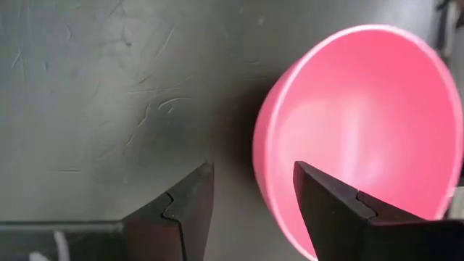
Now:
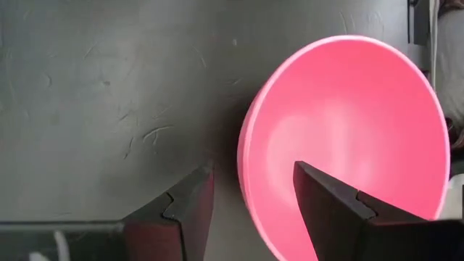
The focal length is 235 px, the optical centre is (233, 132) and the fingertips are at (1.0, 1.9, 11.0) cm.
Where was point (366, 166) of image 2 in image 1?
[375, 163]
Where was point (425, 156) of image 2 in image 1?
[435, 159]
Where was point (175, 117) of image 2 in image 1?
[193, 90]
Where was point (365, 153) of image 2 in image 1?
[376, 151]
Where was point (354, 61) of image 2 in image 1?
[383, 55]
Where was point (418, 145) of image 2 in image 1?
[430, 148]
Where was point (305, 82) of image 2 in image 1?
[330, 70]
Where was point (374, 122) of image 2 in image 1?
[389, 121]
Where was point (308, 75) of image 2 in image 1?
[335, 63]
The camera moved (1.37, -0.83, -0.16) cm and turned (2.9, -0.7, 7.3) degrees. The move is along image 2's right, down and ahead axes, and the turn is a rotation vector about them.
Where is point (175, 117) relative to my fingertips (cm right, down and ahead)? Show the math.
Match in image 1: (193, 90)
Lens distortion: small
Corrected for the turn = (193, 90) rotated by (-2.9, 0.7, -7.3) degrees = (192, 107)
Disparity in x = 192 - 175 = 17 px
Pixels from centre = 192 - 233 = -41 px
Depth = (focal length * move right - pixels from centre * move ahead) / disparity = (235 * 1.37 - (-41) * (-0.16)) / 17 = (321.95 - 6.56) / 17 = 315.39 / 17 = 18.6 cm
Right of the camera = (x - centre x) * depth / focal length = (175 - 233) * 18.6 / 235 = -4.6 cm
Down from the camera = (y - centre y) * depth / focal length = (117 - 132) * 18.6 / 235 = -1.2 cm
From the fingertips = (right, down, depth) - fingertips = (-4.6, -1.2, 18.6) - (1.0, 1.9, 11.0) = (-5.6, -3.1, 7.6) cm
Between the fingers? no
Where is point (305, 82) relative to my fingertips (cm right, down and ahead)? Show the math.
Match in image 1: (330, 70)
Lens distortion: small
Corrected for the turn = (330, 70) rotated by (-2.9, 0.7, -7.3) degrees = (324, 70)
Disparity in x = 324 - 305 = 19 px
Pixels from centre = 324 - 233 = 91 px
Depth = (focal length * move right - pixels from centre * move ahead) / disparity = (235 * 1.37 - 91 * (-0.16)) / 19 = (321.95 - (-14.56)) / 19 = 336.51 / 19 = 17.7 cm
Right of the camera = (x - centre x) * depth / focal length = (305 - 233) * 17.7 / 235 = 5.4 cm
Down from the camera = (y - centre y) * depth / focal length = (82 - 132) * 17.7 / 235 = -3.8 cm
From the fingertips = (right, down, depth) - fingertips = (5.4, -3.8, 17.7) - (1.0, 1.9, 11.0) = (4.4, -5.7, 6.7) cm
Between the fingers? no
